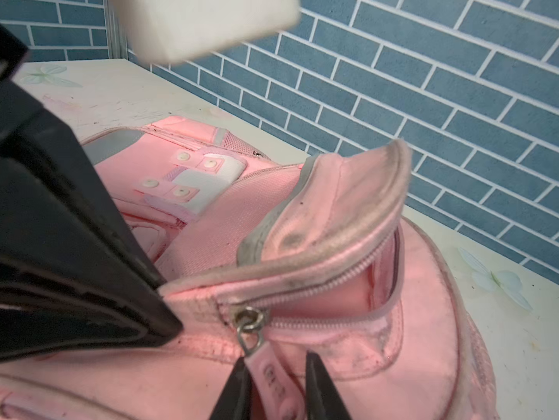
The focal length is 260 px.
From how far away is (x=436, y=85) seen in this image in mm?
448

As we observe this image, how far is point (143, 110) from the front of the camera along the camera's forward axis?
501 millimetres

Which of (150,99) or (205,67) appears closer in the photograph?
(150,99)

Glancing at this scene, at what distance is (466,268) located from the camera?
41.8 centimetres

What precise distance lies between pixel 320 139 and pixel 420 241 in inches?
17.23

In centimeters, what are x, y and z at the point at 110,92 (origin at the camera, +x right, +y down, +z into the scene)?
(-33.3, -21.5, 51.3)

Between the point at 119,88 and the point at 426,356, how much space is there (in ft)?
2.129

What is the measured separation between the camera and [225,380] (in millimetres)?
80

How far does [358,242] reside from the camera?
0.273 ft

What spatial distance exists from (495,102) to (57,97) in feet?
2.366

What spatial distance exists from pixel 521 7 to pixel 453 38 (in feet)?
0.252

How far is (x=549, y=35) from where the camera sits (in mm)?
371

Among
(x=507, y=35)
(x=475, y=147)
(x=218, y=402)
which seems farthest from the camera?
(x=475, y=147)

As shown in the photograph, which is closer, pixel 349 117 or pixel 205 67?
pixel 349 117

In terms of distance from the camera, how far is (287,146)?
0.559 metres

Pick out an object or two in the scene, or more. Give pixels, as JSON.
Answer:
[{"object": "zip", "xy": [330, 287]}]

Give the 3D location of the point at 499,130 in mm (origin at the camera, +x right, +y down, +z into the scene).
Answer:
(358, -122, 436)

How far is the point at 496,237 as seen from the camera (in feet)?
1.648
